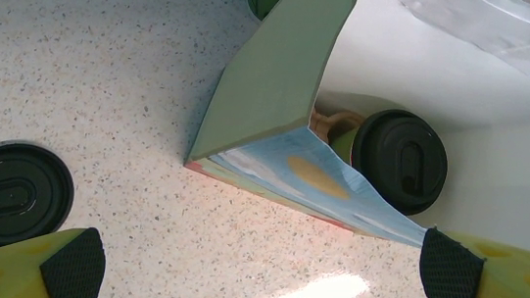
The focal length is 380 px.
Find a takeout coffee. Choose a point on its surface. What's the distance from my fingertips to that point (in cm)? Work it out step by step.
Where the fingertips would meet: at (261, 249), depth: about 9.3 cm
Takeout coffee: at (399, 161), depth: about 30.6 cm
Forward = object depth - fingertip depth = 30.6 - 9.3 = 21.3 cm
Right of the fingertips: about 11.3 cm
Down from the fingertips: about 0.8 cm
Total distance = sqrt(forward^2 + right^2 + down^2) = sqrt(21.3^2 + 11.3^2 + 0.8^2) = 24.1 cm
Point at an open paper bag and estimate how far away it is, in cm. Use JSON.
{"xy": [276, 61], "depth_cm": 20.1}
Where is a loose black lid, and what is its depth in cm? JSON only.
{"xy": [12, 195], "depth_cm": 31.3}
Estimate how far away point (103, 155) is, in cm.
35.4
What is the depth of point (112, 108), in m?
0.365
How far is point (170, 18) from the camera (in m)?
0.401
